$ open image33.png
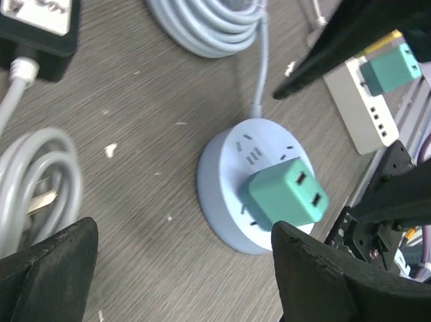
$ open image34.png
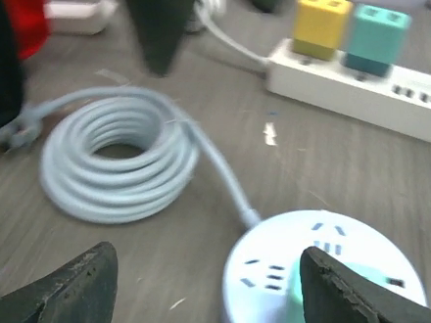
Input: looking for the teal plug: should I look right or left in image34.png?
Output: right
